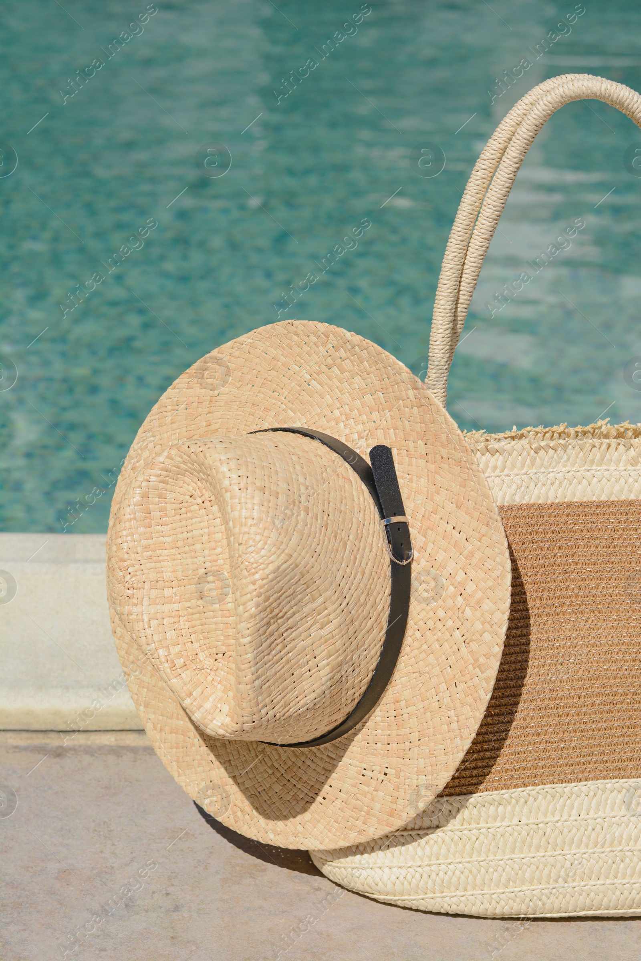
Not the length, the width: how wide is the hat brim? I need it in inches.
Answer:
13.5in
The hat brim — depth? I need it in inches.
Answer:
34.0in
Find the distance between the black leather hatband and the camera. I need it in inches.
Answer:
33.6in
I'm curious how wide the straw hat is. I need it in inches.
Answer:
13.4in
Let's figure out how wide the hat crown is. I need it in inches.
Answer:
6.6in
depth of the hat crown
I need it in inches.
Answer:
30.6in
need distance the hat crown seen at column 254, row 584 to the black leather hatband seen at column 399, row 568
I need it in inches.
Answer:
4.6in
